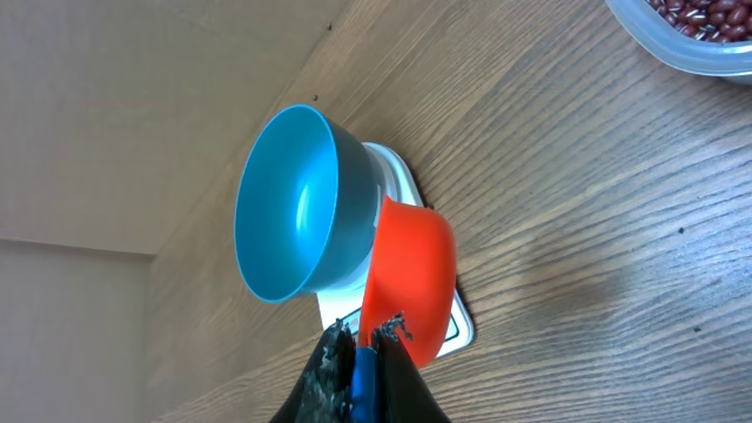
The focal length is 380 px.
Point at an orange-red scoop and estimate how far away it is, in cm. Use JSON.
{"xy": [414, 257], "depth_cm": 12.3}
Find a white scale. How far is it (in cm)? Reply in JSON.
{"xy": [341, 300], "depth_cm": 36.8}
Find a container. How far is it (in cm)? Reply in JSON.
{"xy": [700, 58], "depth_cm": 15.5}
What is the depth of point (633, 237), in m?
0.222
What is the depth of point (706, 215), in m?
0.200
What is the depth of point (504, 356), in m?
0.267
